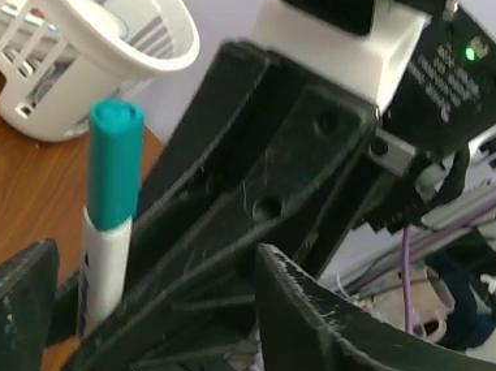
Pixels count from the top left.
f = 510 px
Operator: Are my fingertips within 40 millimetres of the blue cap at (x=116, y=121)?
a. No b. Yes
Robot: a.
